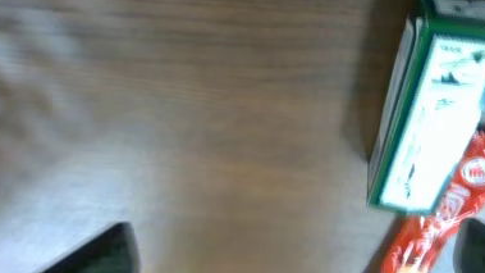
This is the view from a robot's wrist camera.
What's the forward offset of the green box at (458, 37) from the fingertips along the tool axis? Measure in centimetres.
Along the tool axis, the green box sits beyond the tool tip by 6 centimeters.
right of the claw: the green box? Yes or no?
yes
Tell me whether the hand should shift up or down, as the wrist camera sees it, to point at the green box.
To be aimed dead at the green box, I should move in my camera view up.
